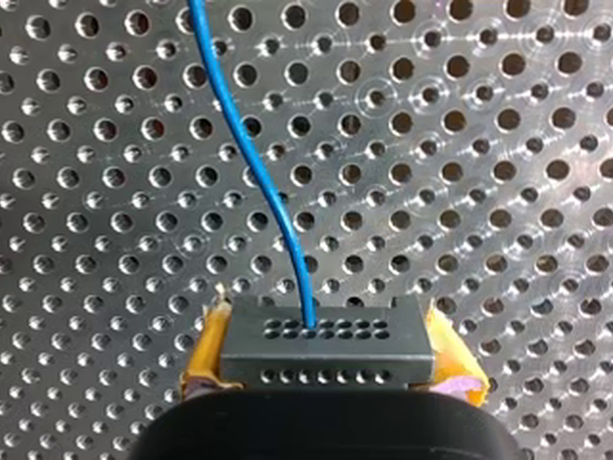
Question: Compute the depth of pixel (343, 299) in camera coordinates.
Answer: 255 mm

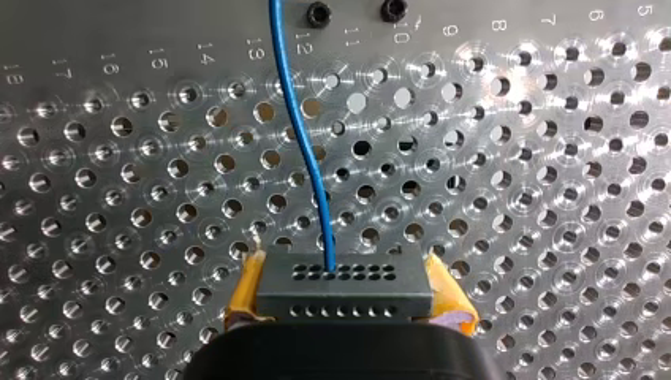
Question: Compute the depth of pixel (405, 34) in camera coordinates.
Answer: 195 mm

